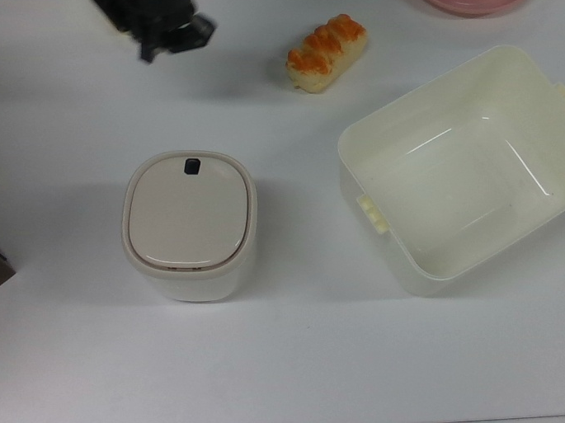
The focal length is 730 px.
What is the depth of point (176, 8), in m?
0.67
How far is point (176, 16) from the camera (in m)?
0.69
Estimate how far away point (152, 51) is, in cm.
76.8
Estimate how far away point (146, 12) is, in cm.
65.8
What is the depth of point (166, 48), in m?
0.74
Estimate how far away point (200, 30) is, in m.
0.71
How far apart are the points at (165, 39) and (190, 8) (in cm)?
6.0
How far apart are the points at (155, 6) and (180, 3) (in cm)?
2.4
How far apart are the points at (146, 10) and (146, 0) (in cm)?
1.5
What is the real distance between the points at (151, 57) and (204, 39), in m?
0.10
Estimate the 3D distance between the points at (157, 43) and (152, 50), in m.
0.03
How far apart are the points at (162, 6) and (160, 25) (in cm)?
5.1
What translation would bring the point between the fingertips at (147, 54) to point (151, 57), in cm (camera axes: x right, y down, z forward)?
0.7, 0.4, -1.2
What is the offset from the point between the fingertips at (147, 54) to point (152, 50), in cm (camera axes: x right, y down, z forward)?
1.0, -0.2, -2.4
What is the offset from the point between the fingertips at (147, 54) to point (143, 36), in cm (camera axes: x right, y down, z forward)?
0.6, -1.4, -4.4
